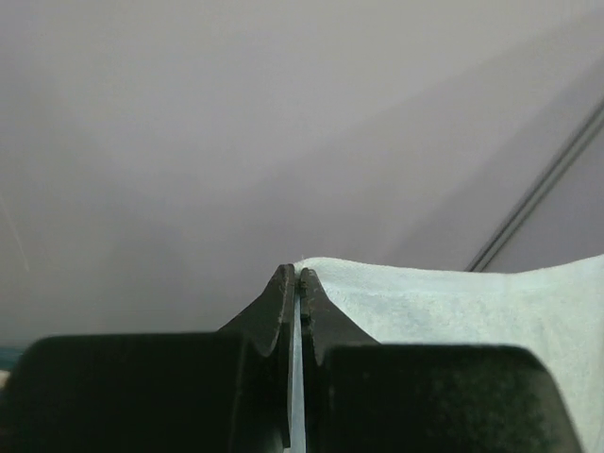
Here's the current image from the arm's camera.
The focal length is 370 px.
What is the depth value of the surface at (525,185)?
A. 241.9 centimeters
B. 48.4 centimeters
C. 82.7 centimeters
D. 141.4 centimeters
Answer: C.
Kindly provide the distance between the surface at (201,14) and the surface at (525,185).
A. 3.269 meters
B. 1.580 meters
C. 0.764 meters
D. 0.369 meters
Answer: C.
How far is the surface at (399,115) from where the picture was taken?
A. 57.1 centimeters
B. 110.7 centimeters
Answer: A.
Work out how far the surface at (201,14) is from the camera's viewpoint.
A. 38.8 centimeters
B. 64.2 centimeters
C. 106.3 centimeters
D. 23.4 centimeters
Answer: A.
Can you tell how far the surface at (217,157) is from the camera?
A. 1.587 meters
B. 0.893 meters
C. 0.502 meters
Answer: C.
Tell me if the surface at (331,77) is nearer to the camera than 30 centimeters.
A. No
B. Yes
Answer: A.
